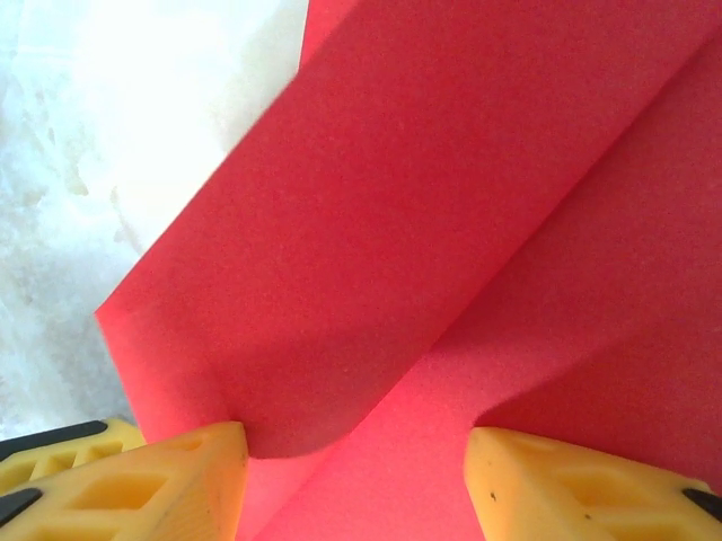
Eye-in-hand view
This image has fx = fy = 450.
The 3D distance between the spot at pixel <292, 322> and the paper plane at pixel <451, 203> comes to 3.9 centimeters.
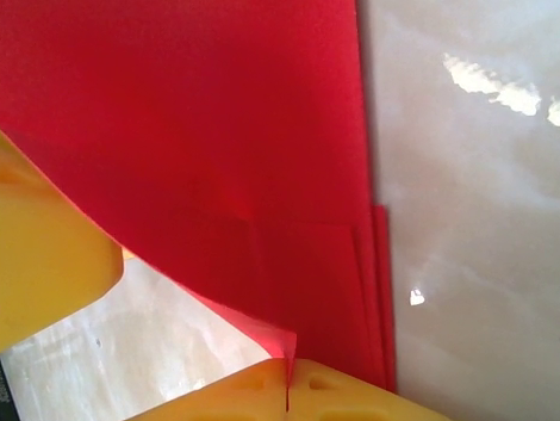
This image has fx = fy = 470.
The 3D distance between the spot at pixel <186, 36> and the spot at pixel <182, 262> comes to 4.1 centimeters.
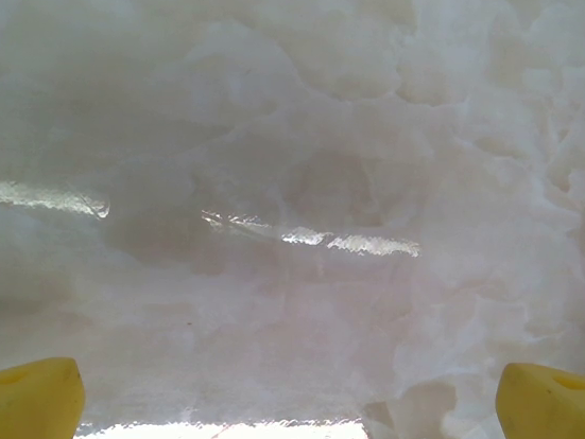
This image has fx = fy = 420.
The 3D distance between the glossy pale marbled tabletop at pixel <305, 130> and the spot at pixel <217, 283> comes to 5.5 centimeters.
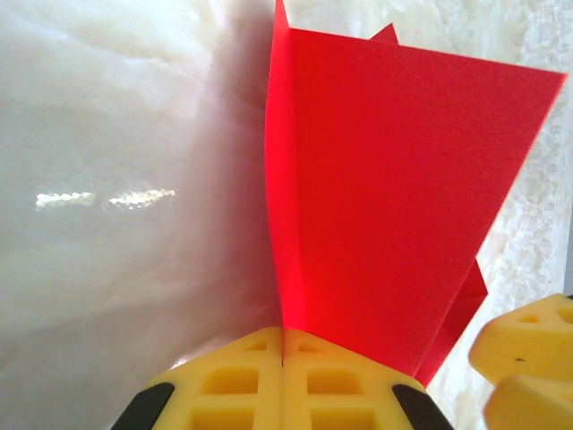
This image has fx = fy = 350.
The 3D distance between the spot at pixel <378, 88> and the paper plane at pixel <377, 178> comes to 2.3 centimeters.
